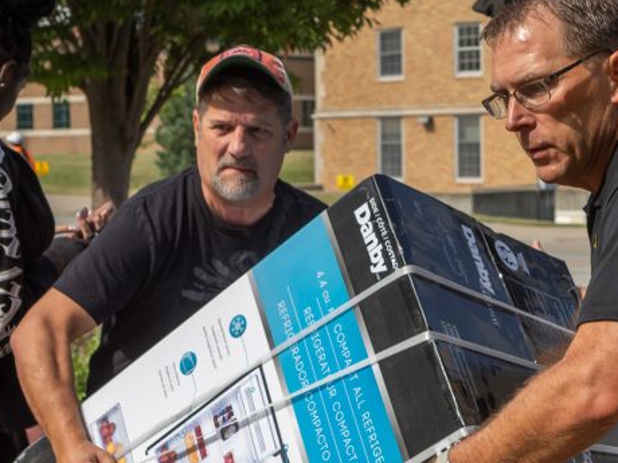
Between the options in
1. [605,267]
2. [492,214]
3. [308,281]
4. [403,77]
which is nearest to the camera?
[605,267]

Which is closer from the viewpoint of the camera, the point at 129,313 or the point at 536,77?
the point at 536,77

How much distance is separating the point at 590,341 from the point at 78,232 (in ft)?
7.01

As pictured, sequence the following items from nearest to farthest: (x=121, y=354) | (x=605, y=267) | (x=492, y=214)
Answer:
(x=605, y=267), (x=121, y=354), (x=492, y=214)

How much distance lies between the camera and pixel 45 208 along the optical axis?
3.34 meters

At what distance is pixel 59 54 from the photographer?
40.8ft

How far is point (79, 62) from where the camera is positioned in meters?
12.4

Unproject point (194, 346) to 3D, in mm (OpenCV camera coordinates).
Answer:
(-241, 243, 2733)

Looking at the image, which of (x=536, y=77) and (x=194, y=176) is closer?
(x=536, y=77)

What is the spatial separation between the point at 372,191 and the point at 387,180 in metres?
0.06

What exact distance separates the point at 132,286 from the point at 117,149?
395 inches

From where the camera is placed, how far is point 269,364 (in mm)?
2546

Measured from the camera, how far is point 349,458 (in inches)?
92.5

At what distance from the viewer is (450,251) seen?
2.65 m

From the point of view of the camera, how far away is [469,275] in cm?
265

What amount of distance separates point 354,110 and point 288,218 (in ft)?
154

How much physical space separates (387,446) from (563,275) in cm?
95

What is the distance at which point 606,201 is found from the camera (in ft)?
7.61

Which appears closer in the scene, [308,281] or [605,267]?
[605,267]

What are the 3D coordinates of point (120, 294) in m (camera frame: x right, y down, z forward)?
(-0.47, 0.16, 3.26)

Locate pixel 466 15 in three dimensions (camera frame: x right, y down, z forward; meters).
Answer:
(5.76, -7.89, 46.86)

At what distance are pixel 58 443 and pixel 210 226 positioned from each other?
817 mm

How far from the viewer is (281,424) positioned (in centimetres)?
245
